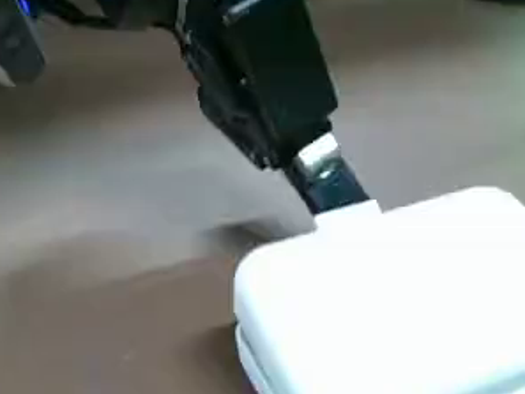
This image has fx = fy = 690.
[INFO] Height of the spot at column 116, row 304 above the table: 0.0 centimeters.
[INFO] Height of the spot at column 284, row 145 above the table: 6.7 centimeters.
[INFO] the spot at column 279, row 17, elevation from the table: 11.3 centimeters.
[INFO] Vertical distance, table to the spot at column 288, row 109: 8.0 centimeters.
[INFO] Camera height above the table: 16.8 centimeters.
